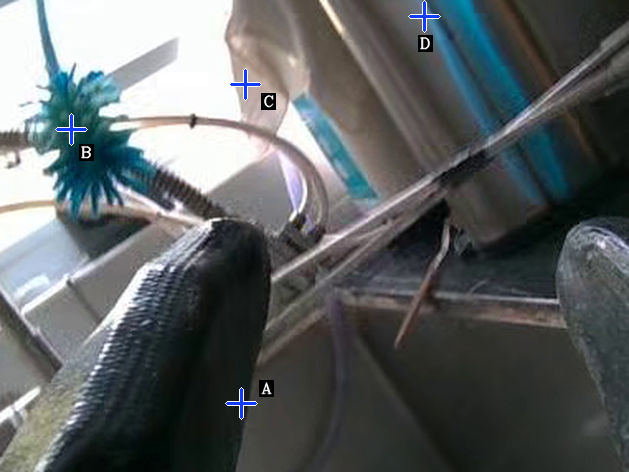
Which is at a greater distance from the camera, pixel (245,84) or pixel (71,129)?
pixel (245,84)
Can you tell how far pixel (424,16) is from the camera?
around 15.2 in
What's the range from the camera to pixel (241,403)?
around 3.4 in
